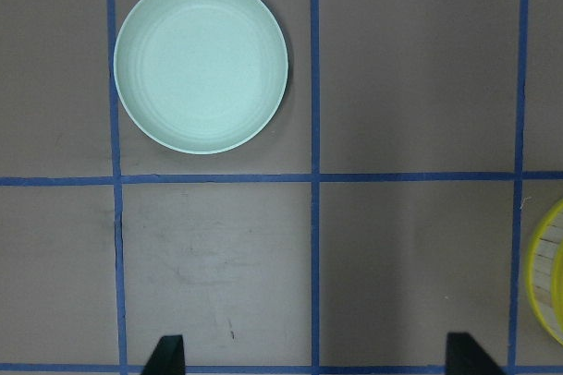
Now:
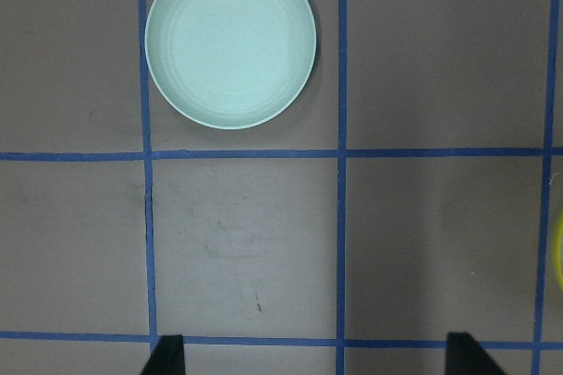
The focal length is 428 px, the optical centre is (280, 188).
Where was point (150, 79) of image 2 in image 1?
[119, 103]
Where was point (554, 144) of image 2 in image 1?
[525, 168]
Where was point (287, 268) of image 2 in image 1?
[261, 294]
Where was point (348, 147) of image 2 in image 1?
[321, 171]
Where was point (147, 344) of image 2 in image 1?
[117, 374]
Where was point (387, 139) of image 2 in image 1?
[360, 163]
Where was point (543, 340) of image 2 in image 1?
[517, 364]
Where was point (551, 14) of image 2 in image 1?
[520, 40]
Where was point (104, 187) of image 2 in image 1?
[72, 212]
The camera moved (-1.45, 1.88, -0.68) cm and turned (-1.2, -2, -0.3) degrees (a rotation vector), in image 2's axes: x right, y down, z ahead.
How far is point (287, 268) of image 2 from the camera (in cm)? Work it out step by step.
Match in image 1: (261, 294)
Lens distortion: small
Without the rotation = (261, 294) rotated by (1.2, 2, 0.3) degrees = (275, 284)
Parallax in y = 284 − 268 = 16 px
Pixels from centre = 284 − 188 = 96 px
Depth = (focal length × move down − pixels from centre × move ahead) ÷ parallax = (428 × 1.88 − 96 × (-0.68)) ÷ 16 = (804.64 − (-65.28)) ÷ 16 = 869.92 ÷ 16 = 54.4 cm
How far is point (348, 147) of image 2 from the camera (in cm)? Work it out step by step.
Match in image 1: (321, 171)
Lens distortion: small
Without the rotation = (321, 171) rotated by (1.2, 2, 0.3) degrees = (336, 162)
Parallax in y = 162 − 147 = 15 px
Pixels from centre = 162 − 188 = -26 px
Depth = (focal length × move down − pixels from centre × move ahead) ÷ parallax = (428 × 1.88 − (-26) × (-0.68)) ÷ 15 = (804.64 − 17.68) ÷ 15 = 786.96 ÷ 15 = 52.5 cm
